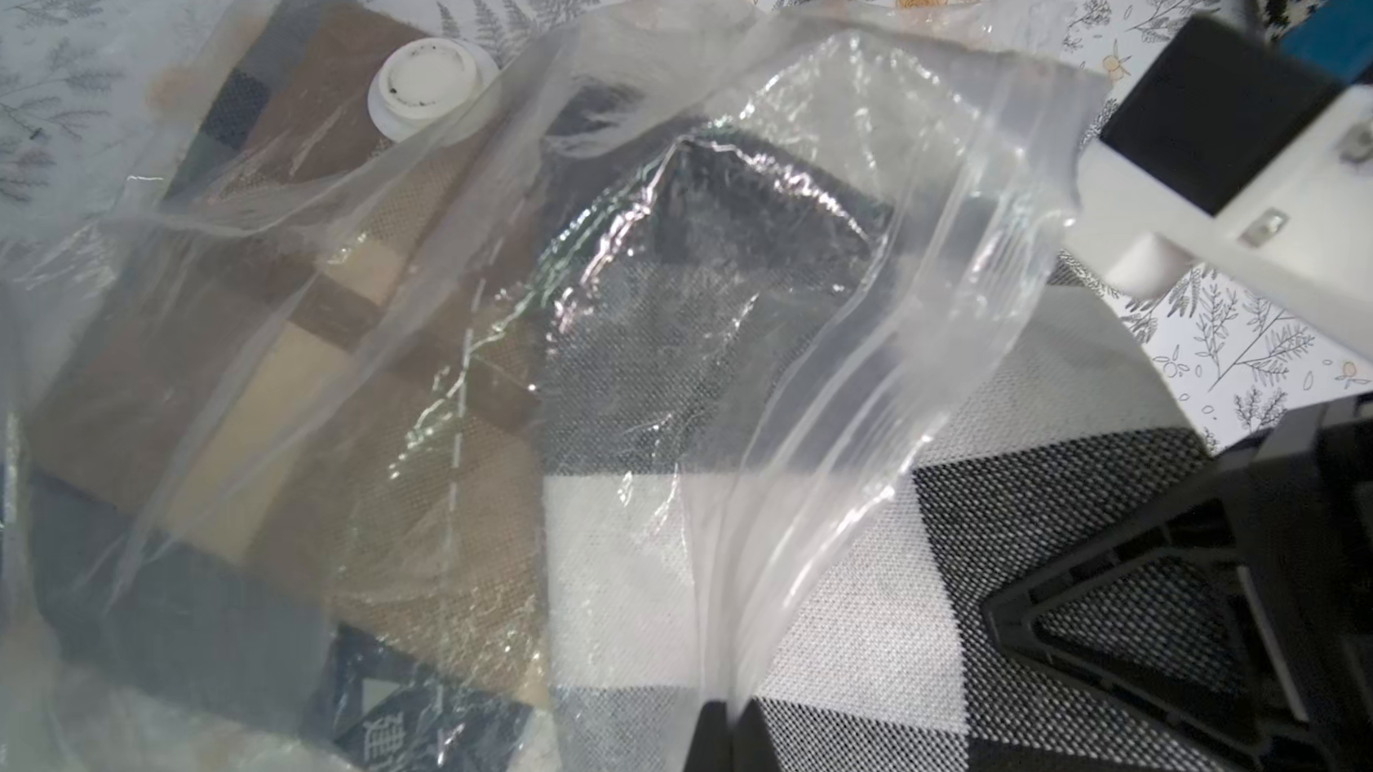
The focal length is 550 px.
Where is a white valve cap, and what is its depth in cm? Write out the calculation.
Position in the image: (427, 85)
Opposite edges: (368, 112), (483, 50)
Apparent span = √((483 − 368)² + (112 − 50)²) = 131 px
True span ≈ 6.6 cm
Depth = focal length × true span ÷ apparent span = 550 × 6.6 ÷ 131 = 27.7 cm
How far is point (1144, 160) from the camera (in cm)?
11.3
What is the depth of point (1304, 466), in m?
0.100
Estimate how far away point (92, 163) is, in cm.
26.6
